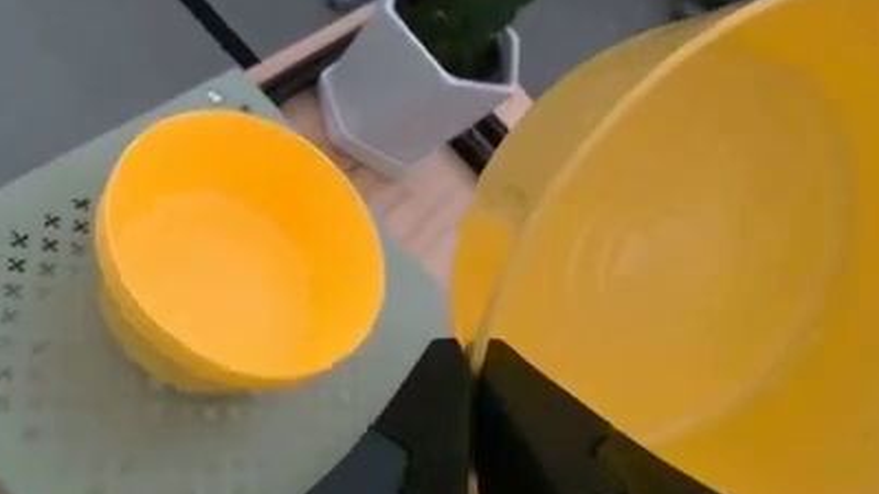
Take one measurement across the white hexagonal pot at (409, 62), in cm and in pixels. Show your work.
Physical span ≈ 12.1 cm
Edges: (356, 38), (484, 115)
Apparent span = √((484 - 356)² + (115 - 38)²) = 149 px
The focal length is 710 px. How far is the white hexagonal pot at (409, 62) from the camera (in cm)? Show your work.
Distance from the camera = focal length × physical span / apparent span = 710 × 12.1 / 149 = 57.7 cm
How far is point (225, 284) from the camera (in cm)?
31.3
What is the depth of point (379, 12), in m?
0.551
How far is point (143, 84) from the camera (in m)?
1.607
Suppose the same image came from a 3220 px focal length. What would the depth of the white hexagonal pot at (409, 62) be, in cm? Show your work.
Distance from the camera = focal length × physical span / apparent span = 3220 × 12.1 / 149 = 261.5 cm
